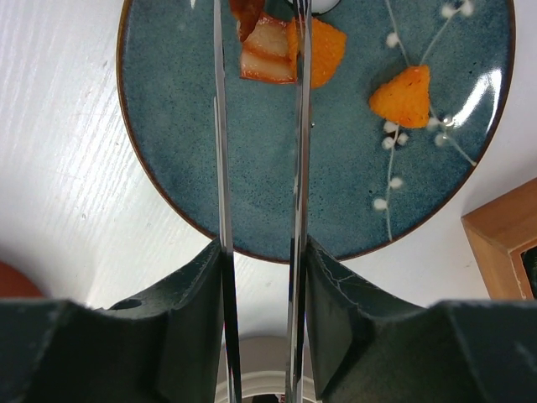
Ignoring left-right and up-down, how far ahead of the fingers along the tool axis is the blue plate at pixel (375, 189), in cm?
6.0 centimeters.
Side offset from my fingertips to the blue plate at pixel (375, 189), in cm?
Right: 7.2 centimeters.
